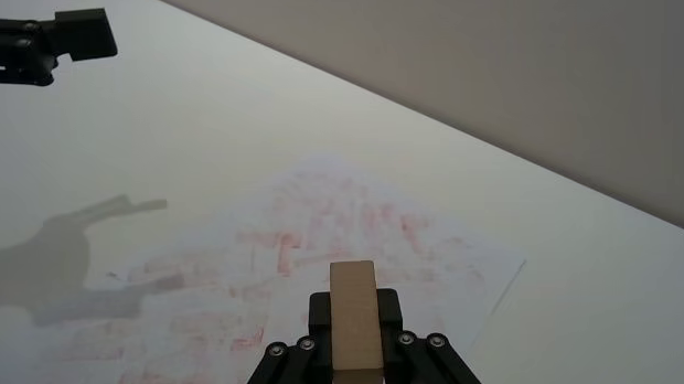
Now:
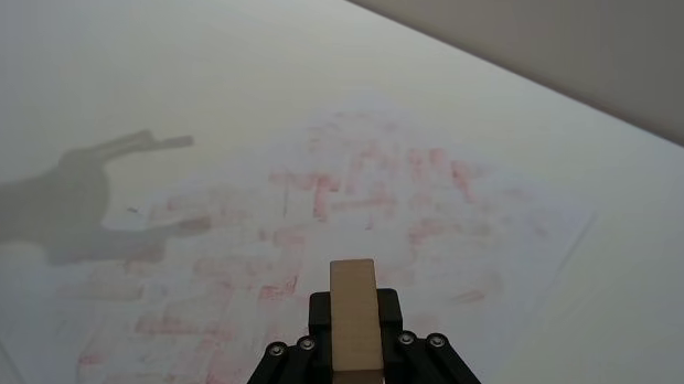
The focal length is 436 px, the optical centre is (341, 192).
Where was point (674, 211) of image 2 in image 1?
[592, 252]
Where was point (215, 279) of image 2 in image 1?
[190, 335]
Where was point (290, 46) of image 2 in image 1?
[255, 111]
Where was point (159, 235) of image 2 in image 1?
[137, 296]
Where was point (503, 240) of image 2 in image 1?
[447, 285]
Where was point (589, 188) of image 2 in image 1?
[521, 234]
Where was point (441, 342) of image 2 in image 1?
on the gripper
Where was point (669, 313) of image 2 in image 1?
[587, 344]
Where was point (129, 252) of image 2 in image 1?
[110, 313]
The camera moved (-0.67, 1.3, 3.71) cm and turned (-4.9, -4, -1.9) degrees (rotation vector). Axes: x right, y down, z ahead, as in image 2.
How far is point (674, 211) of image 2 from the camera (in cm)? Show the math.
In image 1: (592, 252)
Lens distortion: small
Without the rotation = (592, 252) rotated by (4.9, 4, 1.9) degrees = (630, 225)
Shift in x = 630 - 674 = -44 px
Pixels from centre = 630 - 341 = 289 px
Depth = (focal length * move right - pixels from centre * move ahead) / shift = (436 * (-0.67) - 289 * 3.71) / (-44) = (-292.12 - 1072.19) / (-44) = -1364.31 / (-44) = 31.0 cm
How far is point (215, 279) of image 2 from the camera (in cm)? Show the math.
In image 1: (190, 335)
Lens distortion: small
Without the rotation = (190, 335) rotated by (4.9, 4, 1.9) degrees = (223, 288)
Shift in y = 288 - 279 = 9 px, too small to triangulate
Estimated depth ~ 23.2 cm
